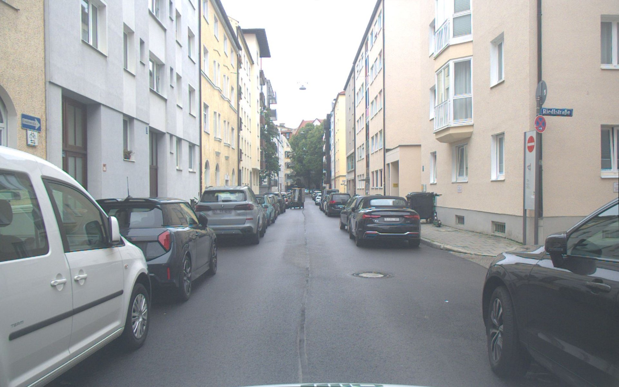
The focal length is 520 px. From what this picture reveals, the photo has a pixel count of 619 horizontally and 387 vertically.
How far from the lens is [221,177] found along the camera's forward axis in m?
36.7

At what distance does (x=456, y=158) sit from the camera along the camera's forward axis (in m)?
20.6

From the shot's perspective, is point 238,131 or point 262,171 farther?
point 262,171

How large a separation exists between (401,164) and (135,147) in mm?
17479

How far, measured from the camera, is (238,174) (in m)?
46.0

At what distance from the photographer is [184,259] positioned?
7.10 metres

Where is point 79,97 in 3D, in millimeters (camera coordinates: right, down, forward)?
(-6160, -2327, 13662)

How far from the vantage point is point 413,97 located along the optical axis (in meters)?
36.0

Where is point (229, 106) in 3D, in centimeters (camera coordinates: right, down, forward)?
(-655, -613, 4016)

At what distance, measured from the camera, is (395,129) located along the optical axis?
118 feet

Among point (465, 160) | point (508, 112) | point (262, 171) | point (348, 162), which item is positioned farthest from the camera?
point (262, 171)

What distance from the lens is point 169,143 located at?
72.7 ft

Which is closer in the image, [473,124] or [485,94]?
[485,94]

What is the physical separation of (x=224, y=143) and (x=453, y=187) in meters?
22.3

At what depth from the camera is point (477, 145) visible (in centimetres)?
1765

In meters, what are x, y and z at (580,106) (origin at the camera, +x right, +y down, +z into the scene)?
(7.01, -2.11, 13.73)

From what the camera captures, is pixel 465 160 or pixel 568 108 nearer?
pixel 568 108

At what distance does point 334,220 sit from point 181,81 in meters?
11.3

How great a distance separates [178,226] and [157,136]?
15653mm

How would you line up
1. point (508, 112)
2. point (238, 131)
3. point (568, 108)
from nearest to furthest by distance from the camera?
point (568, 108) → point (508, 112) → point (238, 131)

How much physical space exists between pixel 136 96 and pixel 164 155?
4.49 metres

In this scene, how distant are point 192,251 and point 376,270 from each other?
388cm

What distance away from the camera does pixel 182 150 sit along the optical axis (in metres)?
24.7
